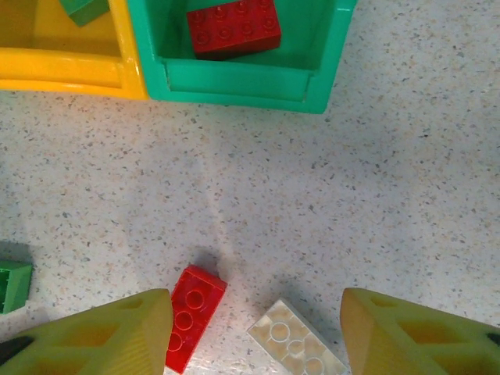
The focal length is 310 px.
After turning the image 90 degrees clockwise, is the small cream plastic brick at (x=285, y=335) below or above the green brick at (x=14, y=273)?
Below
Suppose someone mistakenly exchanged the positions of the green brick at (x=14, y=273) and the small cream plastic brick at (x=285, y=335). Would the green brick at (x=14, y=273) end up on the left or right of the small cream plastic brick at (x=285, y=335) from this camera's view?
Right
